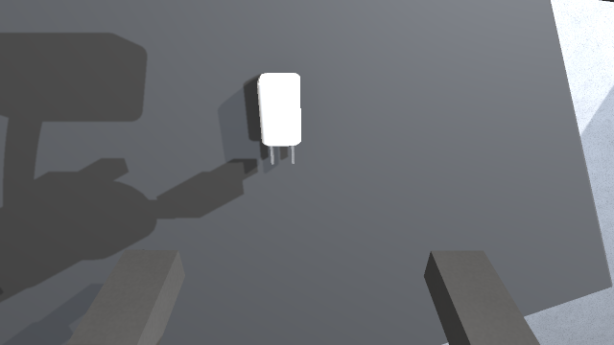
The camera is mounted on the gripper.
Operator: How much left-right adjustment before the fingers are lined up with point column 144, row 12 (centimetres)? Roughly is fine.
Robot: 8 centimetres to the left.
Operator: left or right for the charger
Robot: Left.
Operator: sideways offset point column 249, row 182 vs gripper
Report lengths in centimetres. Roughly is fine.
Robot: 4 centimetres to the left.
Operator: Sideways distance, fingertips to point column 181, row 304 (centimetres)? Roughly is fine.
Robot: 11 centimetres to the left.
